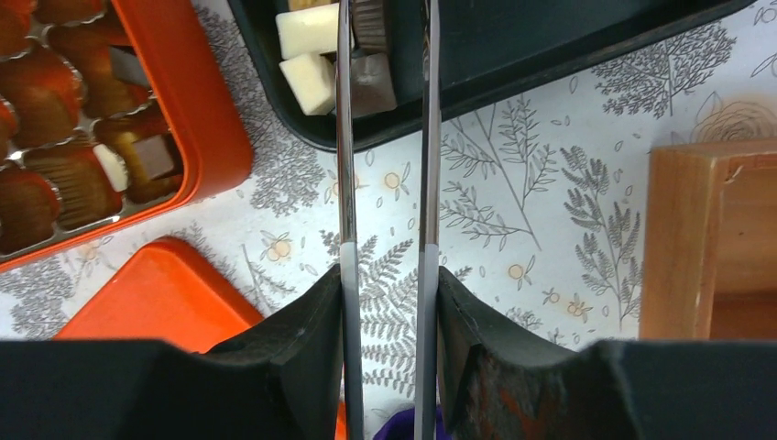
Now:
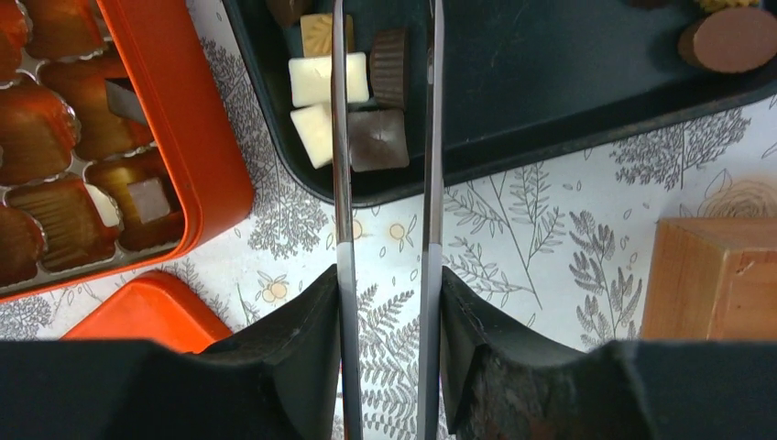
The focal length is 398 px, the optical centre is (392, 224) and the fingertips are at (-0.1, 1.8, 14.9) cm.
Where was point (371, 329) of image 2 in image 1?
[374, 282]
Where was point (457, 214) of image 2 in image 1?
[449, 158]
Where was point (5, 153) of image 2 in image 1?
[21, 121]
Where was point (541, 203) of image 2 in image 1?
[531, 141]
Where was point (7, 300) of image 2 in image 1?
[27, 258]
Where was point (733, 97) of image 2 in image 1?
[712, 8]
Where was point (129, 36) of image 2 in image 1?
[127, 2]
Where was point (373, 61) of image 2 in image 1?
[355, 7]
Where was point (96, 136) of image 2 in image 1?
[102, 98]
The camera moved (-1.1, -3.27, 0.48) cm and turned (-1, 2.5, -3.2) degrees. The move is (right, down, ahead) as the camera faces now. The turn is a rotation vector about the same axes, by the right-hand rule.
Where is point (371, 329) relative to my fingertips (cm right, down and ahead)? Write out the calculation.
In image 1: (374, 282)
Lens distortion: small
Without the rotation = (374, 282) rotated by (1, -2.5, 3.2) degrees = (354, 274)
Shift in y = 274 - 329 = -55 px
Pixels from centre = 274 - 224 = 50 px
Depth = (focal length × move down - pixels from centre × move ahead) / shift = (398 × (-3.27) - 50 × 0.48) / (-55) = (-1301.46 - 24) / (-55) = -1325.46 / (-55) = 24.1 cm
Right of the camera = (x - centre x) × depth / focal length = (371 - 392) × 24.1 / 398 = -1.3 cm
Down from the camera = (y - centre y) × depth / focal length = (329 - 224) × 24.1 / 398 = 6.4 cm
Offset = (right, down, depth) - fingertips = (-1.3, 6.4, 24.1) - (-0.1, 1.8, 14.9) = (-1.2, 4.6, 9.2) cm
Would closing now pinch that exact spot? no
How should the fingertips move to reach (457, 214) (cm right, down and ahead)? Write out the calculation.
In image 1: (449, 158)
Lens distortion: small
Without the rotation = (449, 158) rotated by (1, -2.5, 3.2) degrees = (435, 154)
Shift in y = 154 - 214 = -60 px
Pixels from centre = 154 - 224 = -70 px
Depth = (focal length × move down - pixels from centre × move ahead) / shift = (398 × (-3.27) - (-70) × 0.48) / (-60) = (-1301.46 - (-33.6)) / (-60) = -1267.86 / (-60) = 21.1 cm
Right of the camera = (x - centre x) × depth / focal length = (457 - 392) × 21.1 / 398 = 3.4 cm
Down from the camera = (y - centre y) × depth / focal length = (214 - 224) × 21.1 / 398 = -0.5 cm
Offset = (right, down, depth) - fingertips = (3.4, -0.5, 21.1) - (-0.1, 1.8, 14.9) = (3.5, -2.3, 6.2) cm
Would closing now pinch that exact spot? no
